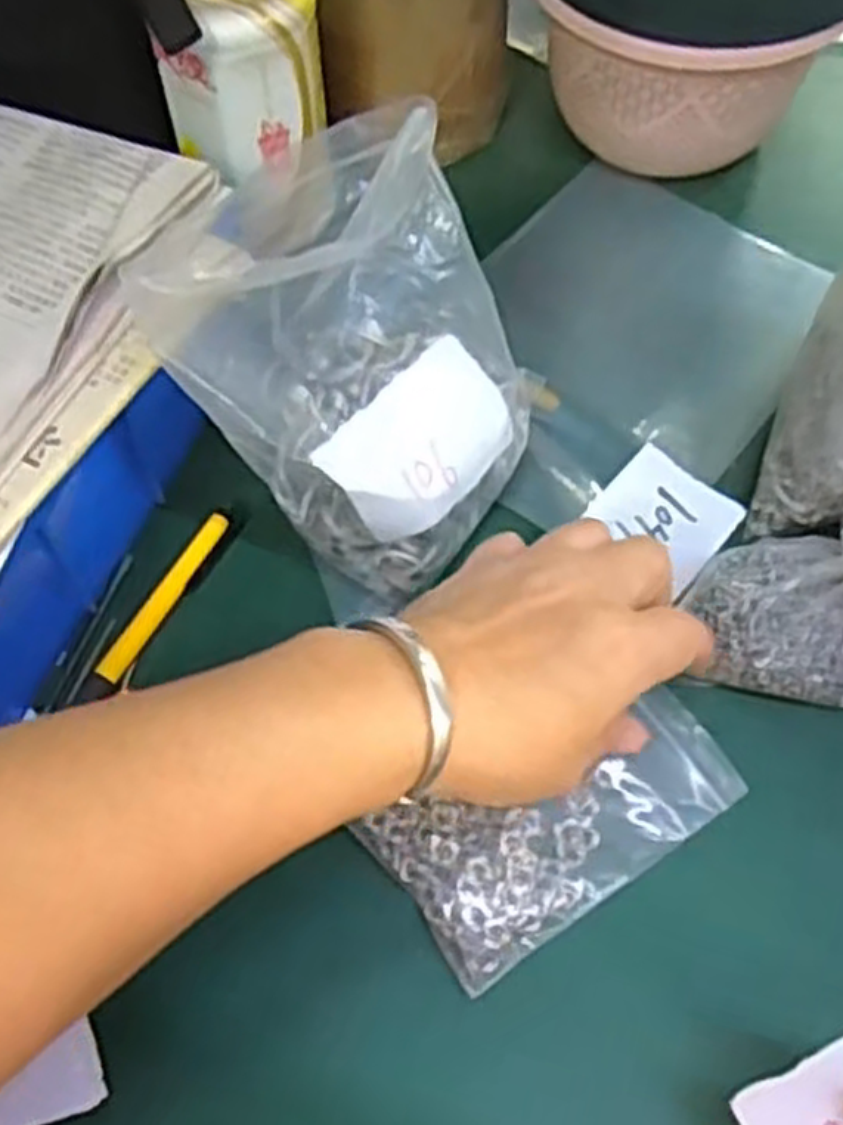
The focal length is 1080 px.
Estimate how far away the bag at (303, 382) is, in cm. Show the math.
Endpoints: (198, 212), (441, 577)
Real size ≈ 15.5 cm
Apparent size = √((441 - 198)² + (577 - 212)²) = 438 px
Distance from the camera = focal length × real size / apparent size = 1080 × 15.5 / 438 = 38.2 cm
